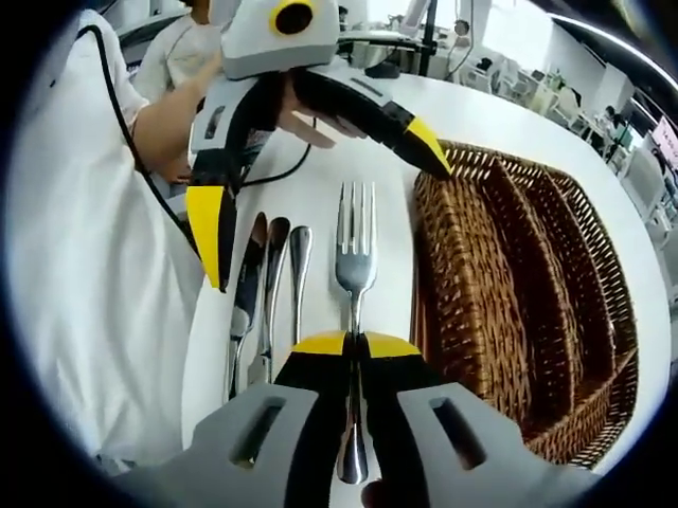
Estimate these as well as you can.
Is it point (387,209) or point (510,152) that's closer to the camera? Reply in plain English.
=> Point (387,209), by the look of it.
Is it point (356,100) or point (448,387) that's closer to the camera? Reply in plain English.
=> Point (448,387), by the look of it.
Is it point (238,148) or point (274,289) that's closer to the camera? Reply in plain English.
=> Point (238,148), by the look of it.
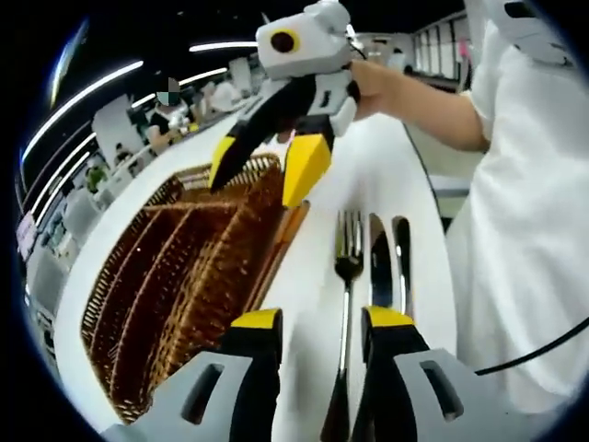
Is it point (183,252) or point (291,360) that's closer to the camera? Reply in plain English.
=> Point (291,360), by the look of it.
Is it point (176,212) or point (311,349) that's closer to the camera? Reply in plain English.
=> Point (311,349), by the look of it.
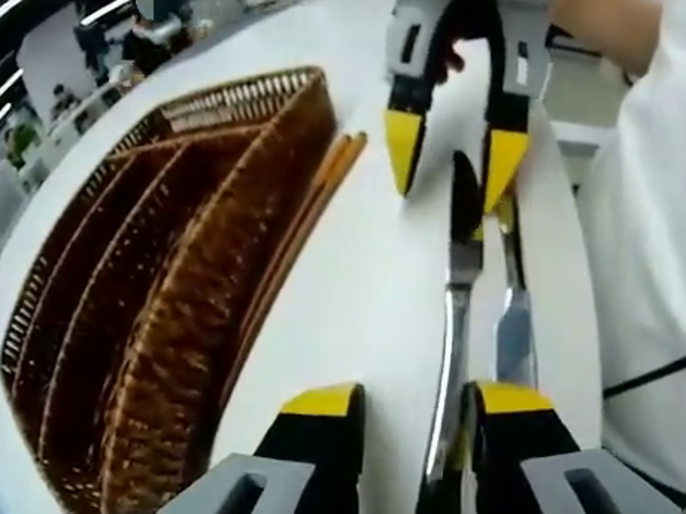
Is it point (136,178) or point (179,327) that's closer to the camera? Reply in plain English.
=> Point (179,327), by the look of it.
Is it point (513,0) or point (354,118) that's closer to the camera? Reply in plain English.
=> Point (513,0), by the look of it.
